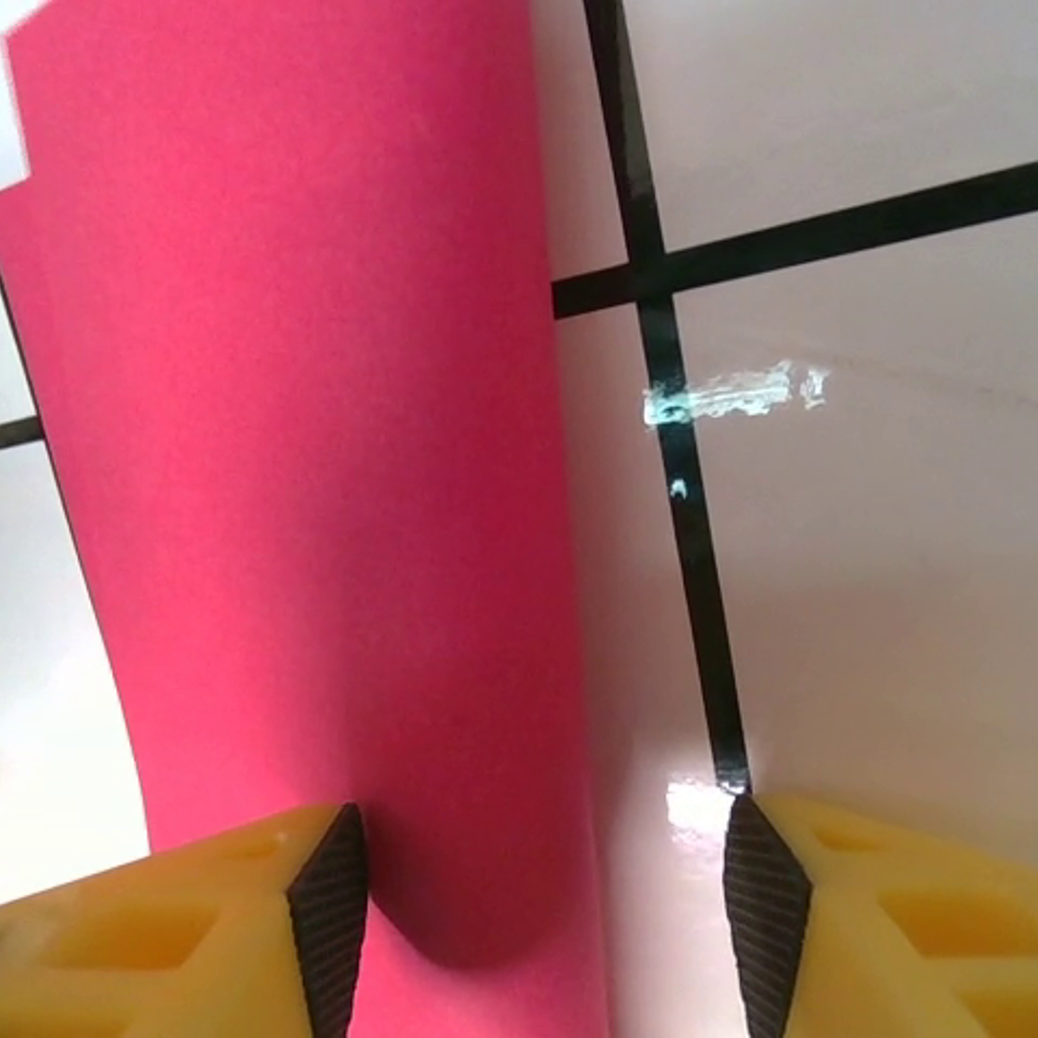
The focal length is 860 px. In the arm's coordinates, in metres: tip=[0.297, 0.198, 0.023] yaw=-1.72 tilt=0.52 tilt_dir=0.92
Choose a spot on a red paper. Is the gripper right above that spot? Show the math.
Red paper: at (271, 243)
Where the gripper would land: (589, 792)
Gap right in the image ~ -0.037 m
Gap up in the image ~ 0.065 m
Image right, in the arm's axes = (cos(yaw), sin(yaw)) = (cos(-1.72), sin(-1.72)) = (-0.149, -0.989)
Image up, in the arm's axes = (-sin(yaw), cos(yaw)) = (0.989, -0.149)
Move = gap right * image right + gap up * image up = -0.037 * (-0.149, -0.989) + 0.065 * (0.989, -0.149) = (0.070, 0.027) m
Goal = tip + move = (0.297, 0.198) + (0.070, 0.027) = (0.367, 0.225) m
Length of the move = sqrt(0.070**2 + 0.027**2) = 0.075 m
Lined up (within 0.02 m)? 0.075 >= 0.02, so no
